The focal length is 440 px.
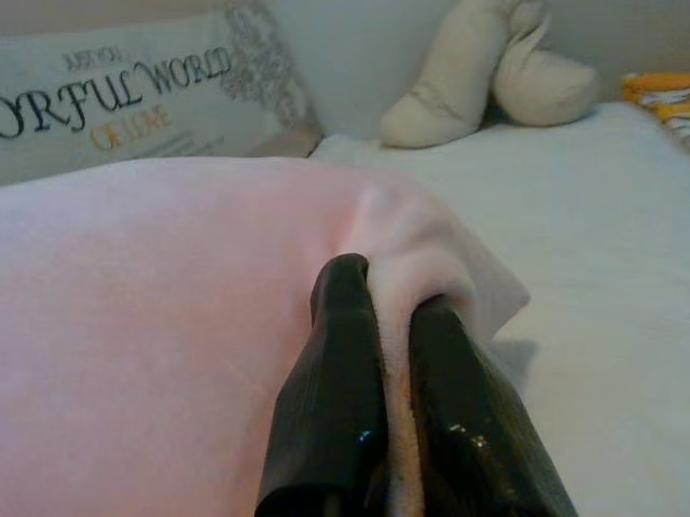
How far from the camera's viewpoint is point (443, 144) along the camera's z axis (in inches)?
40.07

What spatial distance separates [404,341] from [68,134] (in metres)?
0.816

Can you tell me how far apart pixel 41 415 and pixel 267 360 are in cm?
4.0

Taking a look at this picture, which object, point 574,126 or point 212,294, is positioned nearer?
point 212,294

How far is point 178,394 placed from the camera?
0.272 ft

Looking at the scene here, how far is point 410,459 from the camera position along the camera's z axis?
6.2cm

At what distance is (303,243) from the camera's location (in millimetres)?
118

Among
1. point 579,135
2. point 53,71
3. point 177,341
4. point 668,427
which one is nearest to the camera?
point 177,341

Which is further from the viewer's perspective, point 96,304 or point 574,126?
point 574,126

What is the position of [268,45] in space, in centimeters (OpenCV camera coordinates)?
(-20.7, -59.3, 122.9)

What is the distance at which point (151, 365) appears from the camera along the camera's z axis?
8.6 cm

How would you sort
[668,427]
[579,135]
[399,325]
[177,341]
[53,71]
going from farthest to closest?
[579,135] → [53,71] → [668,427] → [177,341] → [399,325]

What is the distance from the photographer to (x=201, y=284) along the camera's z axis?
0.105 metres

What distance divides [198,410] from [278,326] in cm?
2.5

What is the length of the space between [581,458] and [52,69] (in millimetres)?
870

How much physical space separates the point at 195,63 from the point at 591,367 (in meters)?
0.971

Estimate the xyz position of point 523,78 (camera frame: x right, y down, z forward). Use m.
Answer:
(0.386, -0.385, 0.941)

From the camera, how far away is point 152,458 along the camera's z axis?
0.075m

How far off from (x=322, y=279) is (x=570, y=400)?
0.318 m

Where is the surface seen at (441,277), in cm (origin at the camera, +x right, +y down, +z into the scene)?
(1.9, 0.4, 8.4)

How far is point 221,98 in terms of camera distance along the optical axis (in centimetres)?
102.9

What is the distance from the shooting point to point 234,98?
3.495 feet

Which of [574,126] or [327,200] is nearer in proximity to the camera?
[327,200]
